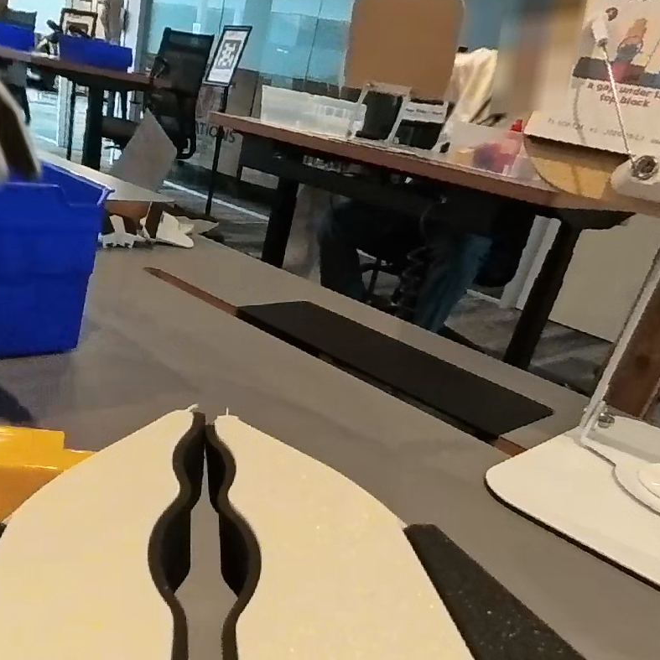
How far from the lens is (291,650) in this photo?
2.77 inches

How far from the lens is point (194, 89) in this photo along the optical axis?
4.18 meters

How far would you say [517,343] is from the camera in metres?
2.14

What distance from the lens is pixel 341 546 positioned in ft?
0.29

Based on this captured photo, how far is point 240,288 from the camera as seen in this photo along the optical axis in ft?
2.19

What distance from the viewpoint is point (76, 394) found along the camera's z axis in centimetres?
36.8

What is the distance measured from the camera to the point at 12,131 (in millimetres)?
230
